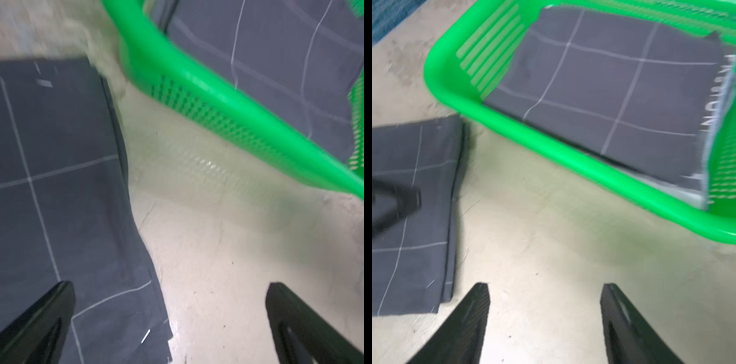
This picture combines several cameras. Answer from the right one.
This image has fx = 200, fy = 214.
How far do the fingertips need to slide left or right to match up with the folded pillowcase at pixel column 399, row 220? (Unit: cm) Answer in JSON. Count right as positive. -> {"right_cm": -9.8}
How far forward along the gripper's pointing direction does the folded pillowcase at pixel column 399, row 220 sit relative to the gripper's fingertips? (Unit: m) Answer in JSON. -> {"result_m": 0.048}
